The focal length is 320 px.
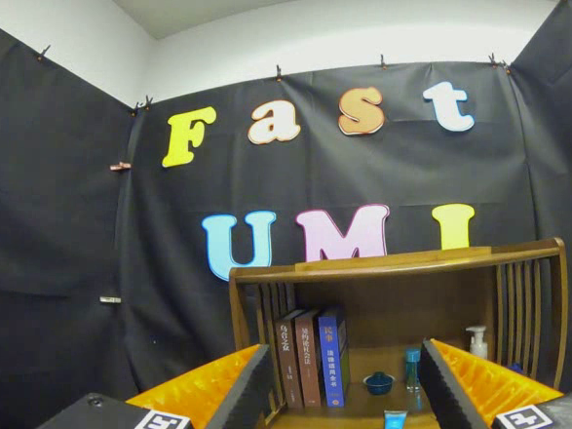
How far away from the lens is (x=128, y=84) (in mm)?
2274

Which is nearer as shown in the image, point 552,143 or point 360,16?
point 552,143

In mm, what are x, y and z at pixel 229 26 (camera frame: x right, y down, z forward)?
(-568, -1818, 2262)

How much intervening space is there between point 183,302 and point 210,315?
13.8 cm

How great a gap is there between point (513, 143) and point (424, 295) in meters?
0.95

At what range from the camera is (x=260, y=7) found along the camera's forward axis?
2.31m

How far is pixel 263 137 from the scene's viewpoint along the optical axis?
1.42 m

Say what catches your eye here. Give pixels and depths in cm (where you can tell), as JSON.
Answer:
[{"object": "small blue cup", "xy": [394, 423], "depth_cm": 46.6}, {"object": "slim blue-capped bottle", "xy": [413, 369]}, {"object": "worktop", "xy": [337, 426], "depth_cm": 52.5}, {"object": "white pump bottle", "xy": [477, 340], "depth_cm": 59.5}]

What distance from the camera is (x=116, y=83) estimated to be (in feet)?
7.02

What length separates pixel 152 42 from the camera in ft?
8.44

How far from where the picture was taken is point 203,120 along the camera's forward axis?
1.53 metres

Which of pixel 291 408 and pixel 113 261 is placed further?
pixel 113 261

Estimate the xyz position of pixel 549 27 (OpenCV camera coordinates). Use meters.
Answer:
(1.031, -0.920, 0.744)

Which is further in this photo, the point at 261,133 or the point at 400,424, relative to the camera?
the point at 261,133

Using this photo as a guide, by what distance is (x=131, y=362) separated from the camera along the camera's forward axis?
119.4cm

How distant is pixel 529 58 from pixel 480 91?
1.118 ft

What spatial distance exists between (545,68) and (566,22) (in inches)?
12.09

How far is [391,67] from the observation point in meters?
1.39
